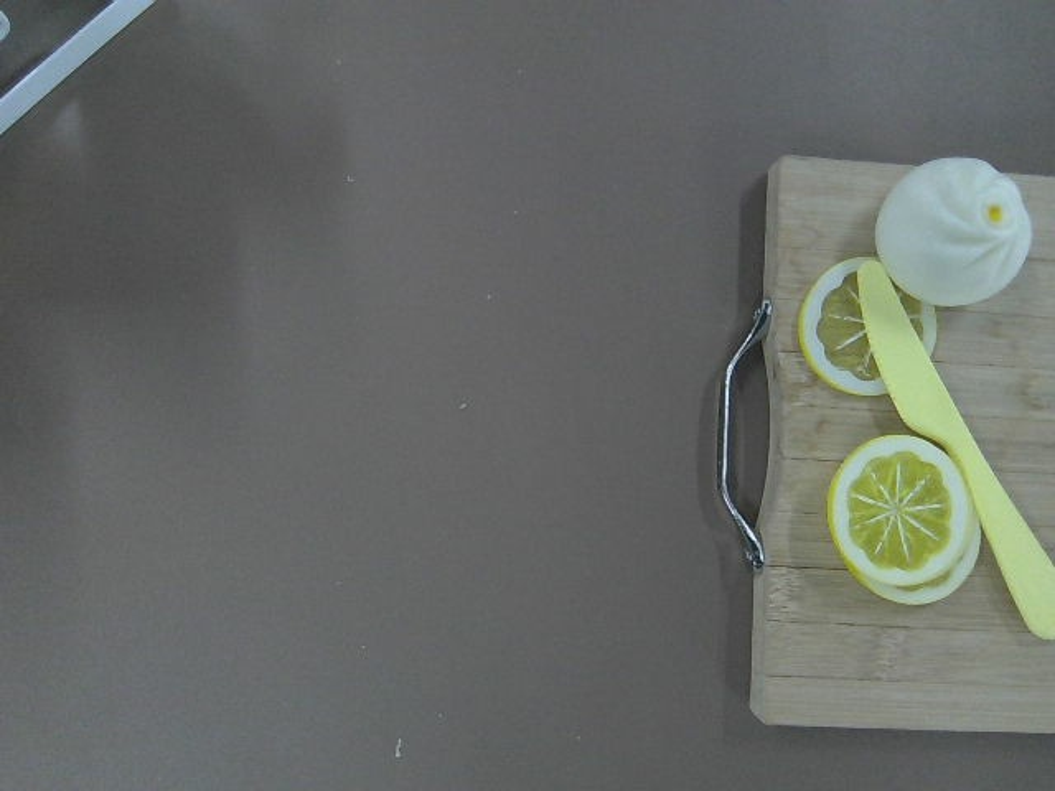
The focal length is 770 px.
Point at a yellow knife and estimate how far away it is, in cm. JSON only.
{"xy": [956, 445], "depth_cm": 31.3}
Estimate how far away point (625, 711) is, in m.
0.324
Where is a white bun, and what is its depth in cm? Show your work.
Pixel: (953, 229)
Opposite edges: (924, 163), (981, 300)
Size in pixels = sqrt((981 - 924)^2 + (300 - 163)^2) = 148 px
True size ≈ 5.9 cm
Distance = focal length * true size / size in pixels = 770 * 5.9 / 148 = 30.7 cm
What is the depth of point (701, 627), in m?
0.328
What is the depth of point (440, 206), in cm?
33.3
